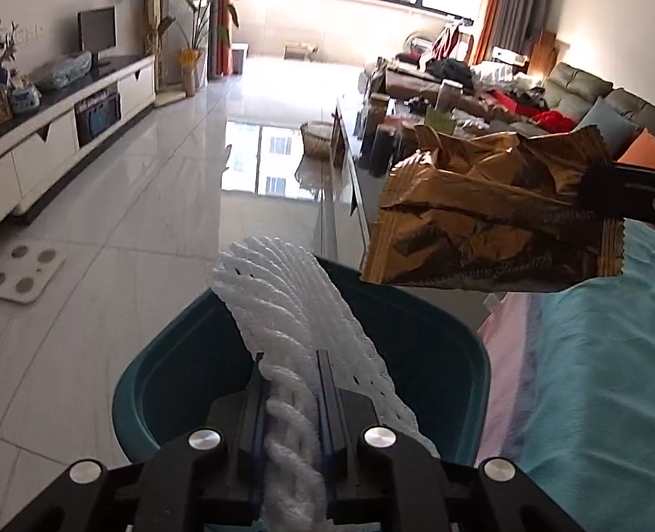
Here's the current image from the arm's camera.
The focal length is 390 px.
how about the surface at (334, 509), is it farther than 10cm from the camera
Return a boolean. False
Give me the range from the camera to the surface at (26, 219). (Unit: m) 1.245m
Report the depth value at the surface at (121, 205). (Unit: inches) 58.0in
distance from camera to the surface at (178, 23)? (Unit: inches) 99.5in
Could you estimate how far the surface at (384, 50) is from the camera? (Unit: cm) 440.6cm
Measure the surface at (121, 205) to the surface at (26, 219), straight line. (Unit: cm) 43.3cm
